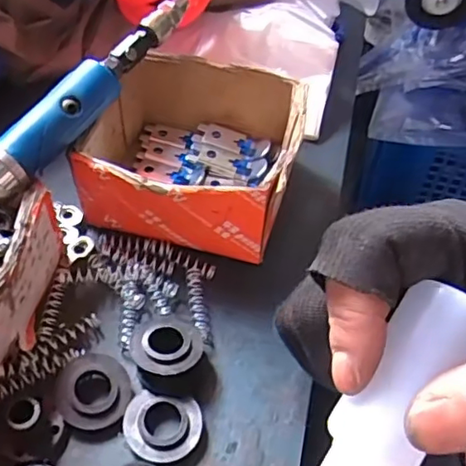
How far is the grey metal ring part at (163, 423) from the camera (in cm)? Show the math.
Opposite edges: (122, 427), (204, 427)
Actual span ≈ 4.9 cm
Span in the image = 204 − 122 = 82 px
Focal length ≈ 580 px
Depth = focal length × actual span / span in the image = 580 × 4.9 / 82 = 34.7 cm
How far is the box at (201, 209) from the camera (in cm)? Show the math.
Opposite edges: (69, 154), (280, 205)
Actual span ≈ 17.1 cm
Span in the image = √((280 − 69)² + (205 − 154)²) = 217 px
Depth = focal length × actual span / span in the image = 580 × 17.1 / 217 = 45.7 cm
